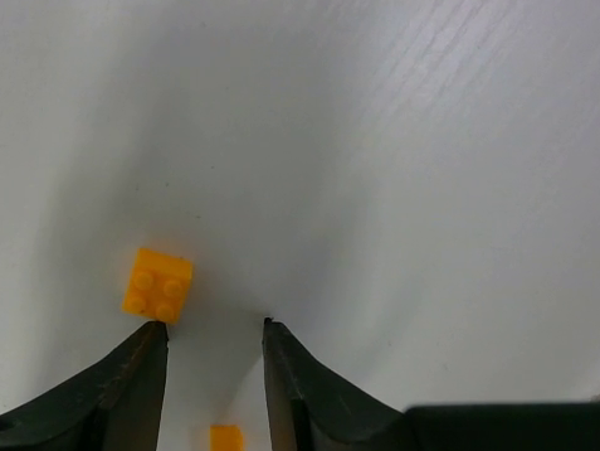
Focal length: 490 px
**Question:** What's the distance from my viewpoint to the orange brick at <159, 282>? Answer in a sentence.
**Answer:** The orange brick at <159, 282> has a depth from the camera of 13.6 centimeters.

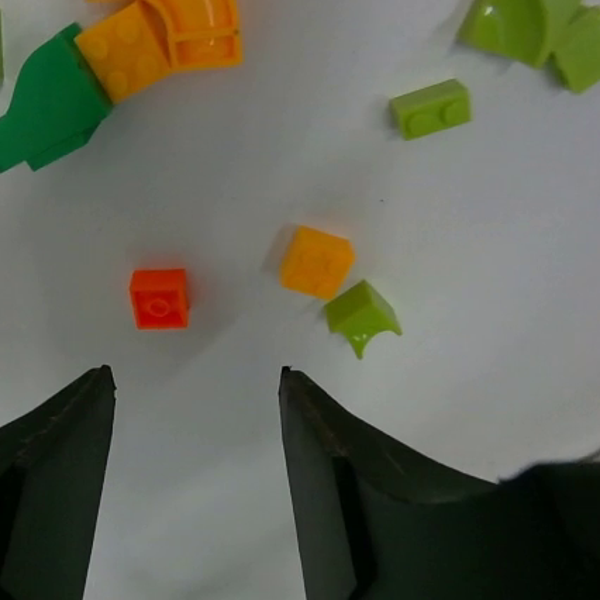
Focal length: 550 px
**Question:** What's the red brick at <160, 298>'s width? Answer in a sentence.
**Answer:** The red brick at <160, 298> is roughly 1.7 centimeters across.

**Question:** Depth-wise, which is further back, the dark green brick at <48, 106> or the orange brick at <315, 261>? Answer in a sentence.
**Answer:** In terms of distance to the camera, between the dark green brick at <48, 106> and the orange brick at <315, 261> the larger belongs to the orange brick.

